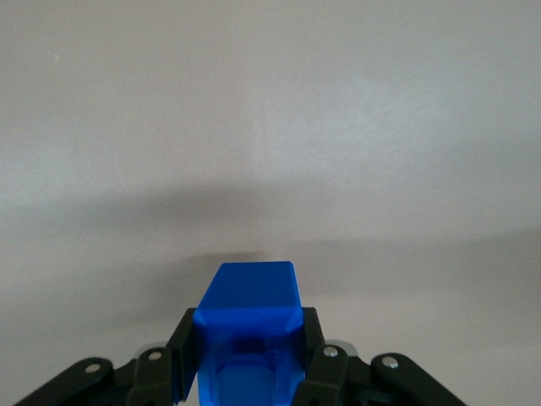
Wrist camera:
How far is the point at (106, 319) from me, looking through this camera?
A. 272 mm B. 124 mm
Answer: A. 272 mm
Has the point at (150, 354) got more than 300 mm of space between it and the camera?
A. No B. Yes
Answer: A. No
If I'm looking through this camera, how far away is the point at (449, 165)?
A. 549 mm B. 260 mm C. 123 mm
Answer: B. 260 mm
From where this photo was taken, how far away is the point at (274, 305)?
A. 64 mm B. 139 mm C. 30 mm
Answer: B. 139 mm
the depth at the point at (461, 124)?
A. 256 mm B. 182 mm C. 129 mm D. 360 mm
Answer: A. 256 mm
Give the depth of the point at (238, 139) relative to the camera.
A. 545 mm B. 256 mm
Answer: B. 256 mm
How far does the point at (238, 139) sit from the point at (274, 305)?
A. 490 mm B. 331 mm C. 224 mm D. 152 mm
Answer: D. 152 mm
